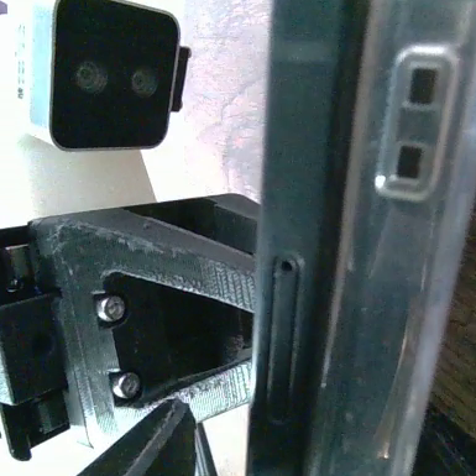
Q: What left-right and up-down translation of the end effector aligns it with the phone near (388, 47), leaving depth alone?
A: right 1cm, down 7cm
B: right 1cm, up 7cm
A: B
